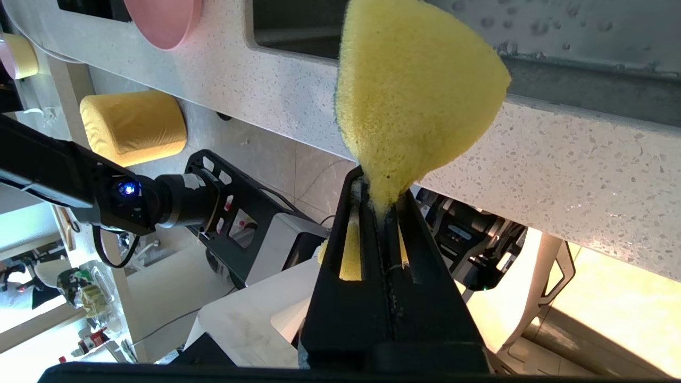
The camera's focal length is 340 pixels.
Looking through the camera, the spot at pixel <283, 318> is about 32.8 centimeters away.
From the lens, the spot at pixel <221, 182> is about 59.1 centimeters away.
The depth of the spot at pixel <214, 139> is 210.2 centimeters.
The spot at pixel <572, 150> has a depth from the camera of 25.5 centimeters.
The distance from the camera to the spot at pixel <124, 118> is 195.1 centimeters.
Along the camera's viewing axis, the spot at pixel <459, 266> is 95.3 centimeters out.
A straight line from the spot at pixel <114, 121> to the spot at pixel <124, 118> would be 6.2 centimeters long.
